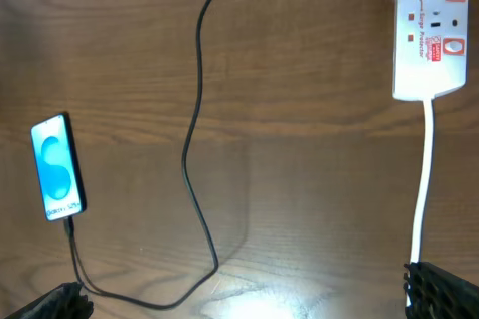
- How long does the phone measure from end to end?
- 15.3 cm
